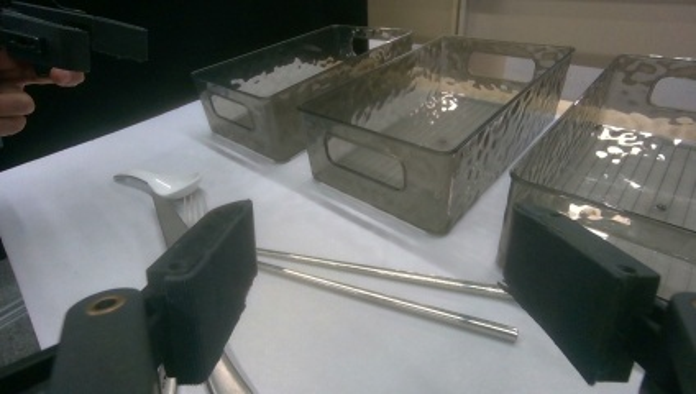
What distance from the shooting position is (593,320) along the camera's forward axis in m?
0.07

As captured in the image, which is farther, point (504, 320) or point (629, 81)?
point (629, 81)

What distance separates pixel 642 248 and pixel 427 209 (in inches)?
5.03

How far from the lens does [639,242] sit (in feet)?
0.57

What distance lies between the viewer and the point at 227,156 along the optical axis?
1.366 ft

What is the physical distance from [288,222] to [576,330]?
0.846 feet

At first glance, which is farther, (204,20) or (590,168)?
(204,20)

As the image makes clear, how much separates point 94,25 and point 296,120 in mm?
184

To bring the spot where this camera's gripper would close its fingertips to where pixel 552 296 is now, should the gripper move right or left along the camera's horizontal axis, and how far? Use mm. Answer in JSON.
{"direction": "right", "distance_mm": 37}

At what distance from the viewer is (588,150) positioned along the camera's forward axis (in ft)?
1.14

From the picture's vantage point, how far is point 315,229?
0.30 m

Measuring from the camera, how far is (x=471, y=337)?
21.1 centimetres

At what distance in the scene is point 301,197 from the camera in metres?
0.34

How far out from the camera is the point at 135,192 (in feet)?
1.23

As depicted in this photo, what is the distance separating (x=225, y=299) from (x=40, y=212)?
406 mm

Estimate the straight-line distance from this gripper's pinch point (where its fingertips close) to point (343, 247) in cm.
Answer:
17.2

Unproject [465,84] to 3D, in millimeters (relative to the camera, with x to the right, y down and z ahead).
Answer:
(157, -151, 470)

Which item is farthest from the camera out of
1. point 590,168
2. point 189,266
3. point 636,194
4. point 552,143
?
point 590,168

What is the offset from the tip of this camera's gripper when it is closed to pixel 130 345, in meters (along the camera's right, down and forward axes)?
(-0.040, 0.013, -0.062)

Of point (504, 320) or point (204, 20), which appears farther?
point (204, 20)

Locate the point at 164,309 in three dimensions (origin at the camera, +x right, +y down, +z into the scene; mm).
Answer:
(-32, 20, 63)

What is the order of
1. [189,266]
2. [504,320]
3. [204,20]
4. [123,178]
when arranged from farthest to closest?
[204,20]
[123,178]
[504,320]
[189,266]

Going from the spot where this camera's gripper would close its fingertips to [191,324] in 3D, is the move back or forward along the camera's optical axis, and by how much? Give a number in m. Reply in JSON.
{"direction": "back", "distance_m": 0.049}

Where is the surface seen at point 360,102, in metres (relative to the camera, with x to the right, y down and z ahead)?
(0.014, -0.101, 0.377)

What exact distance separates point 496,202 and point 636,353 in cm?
25.2

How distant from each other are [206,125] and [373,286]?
0.36 m

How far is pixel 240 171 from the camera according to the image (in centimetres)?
38.7
